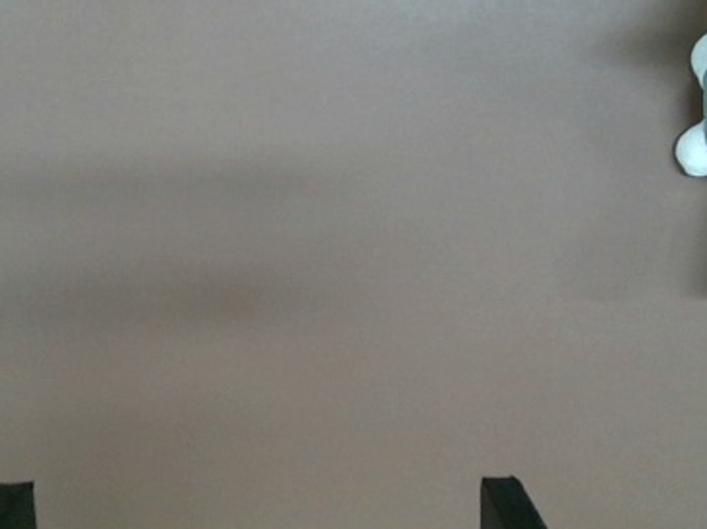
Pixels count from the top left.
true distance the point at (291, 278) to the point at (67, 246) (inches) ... 8
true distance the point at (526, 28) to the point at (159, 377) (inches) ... 17
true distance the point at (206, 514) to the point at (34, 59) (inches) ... 17
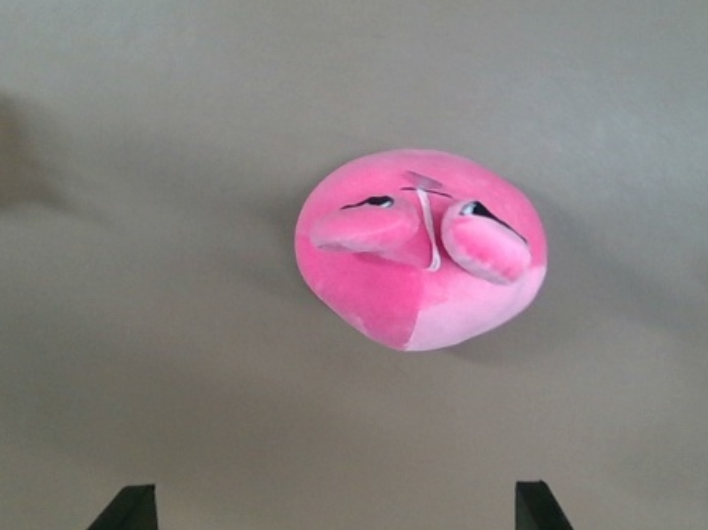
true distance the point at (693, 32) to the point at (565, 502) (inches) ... 16
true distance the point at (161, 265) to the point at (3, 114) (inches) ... 8
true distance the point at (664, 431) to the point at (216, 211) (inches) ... 17
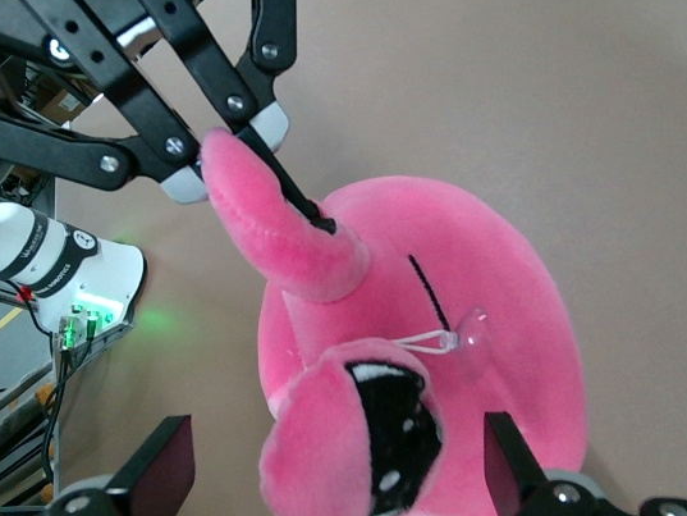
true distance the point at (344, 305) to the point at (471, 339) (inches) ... 2
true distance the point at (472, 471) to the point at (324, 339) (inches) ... 3
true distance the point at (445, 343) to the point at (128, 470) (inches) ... 5
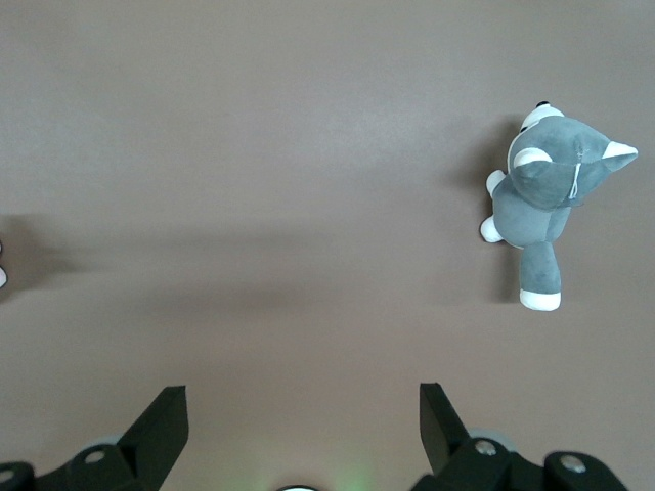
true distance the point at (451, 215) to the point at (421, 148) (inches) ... 5
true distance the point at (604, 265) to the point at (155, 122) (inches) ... 29
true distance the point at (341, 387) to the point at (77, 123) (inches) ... 23
